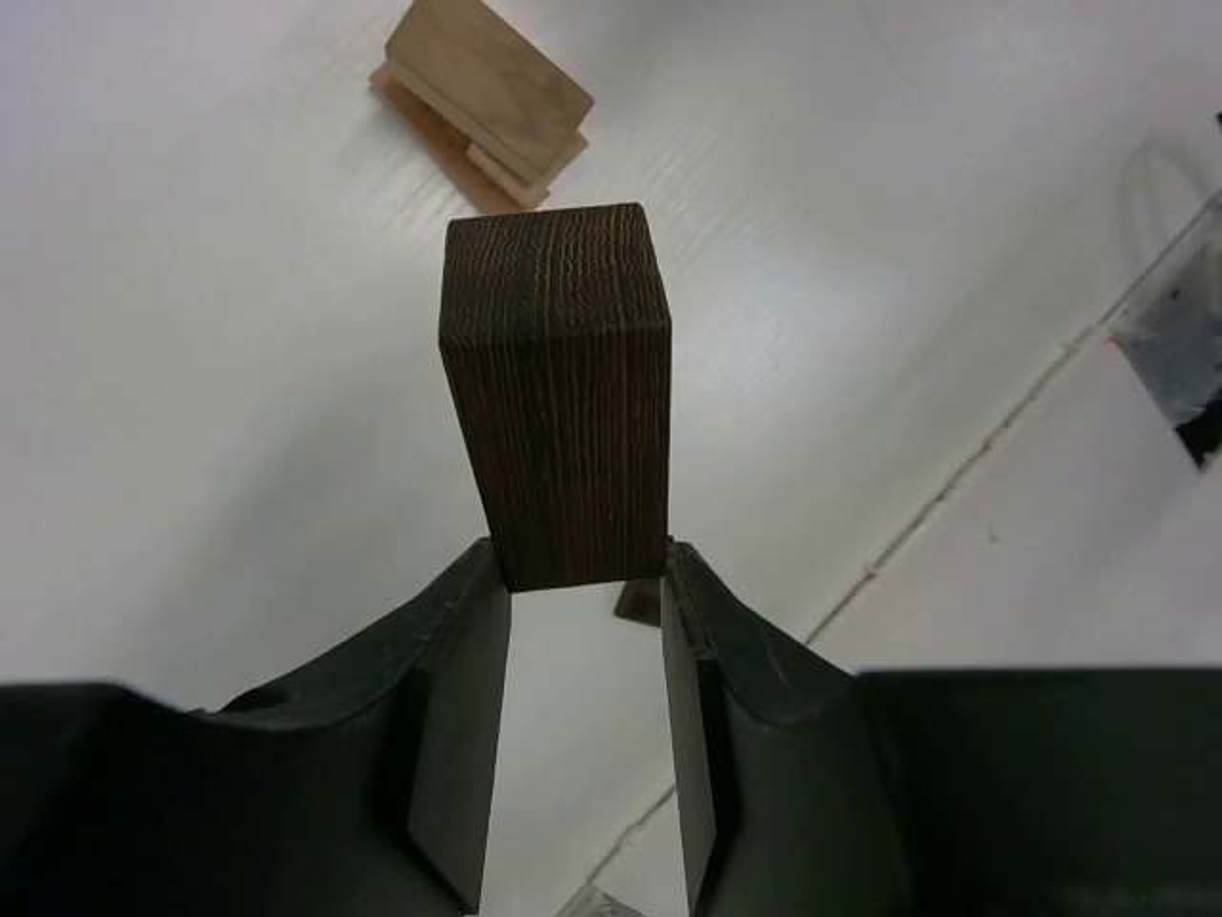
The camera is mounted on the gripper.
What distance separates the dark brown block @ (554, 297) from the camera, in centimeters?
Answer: 9.7 cm
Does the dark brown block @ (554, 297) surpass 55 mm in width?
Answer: No
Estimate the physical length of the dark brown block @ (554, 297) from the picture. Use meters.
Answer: 0.064 m
